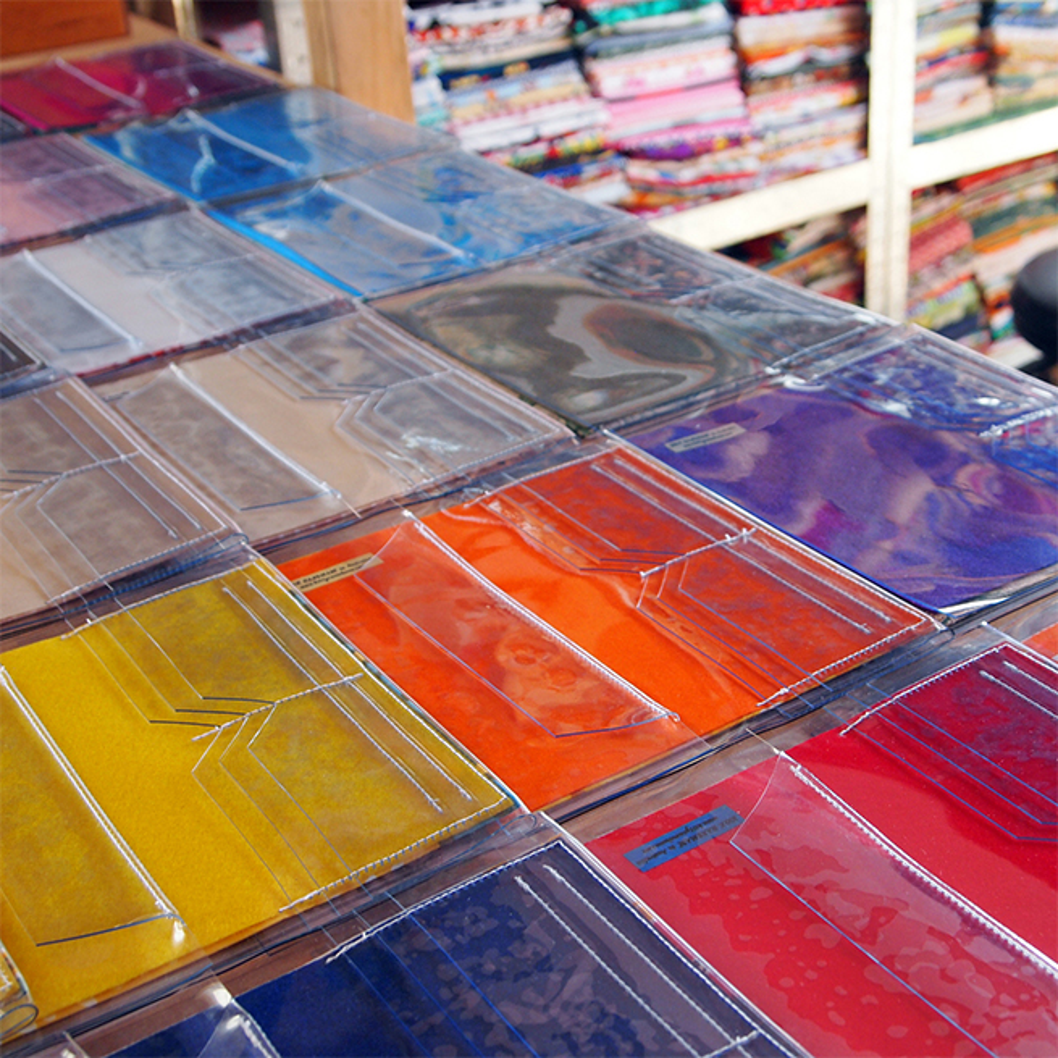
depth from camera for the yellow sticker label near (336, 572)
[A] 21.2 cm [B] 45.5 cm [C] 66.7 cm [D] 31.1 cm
C
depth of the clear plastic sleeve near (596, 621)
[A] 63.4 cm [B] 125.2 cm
A
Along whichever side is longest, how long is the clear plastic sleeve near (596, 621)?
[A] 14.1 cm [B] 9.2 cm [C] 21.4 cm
C
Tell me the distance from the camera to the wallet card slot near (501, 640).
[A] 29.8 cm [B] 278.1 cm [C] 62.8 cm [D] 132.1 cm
C
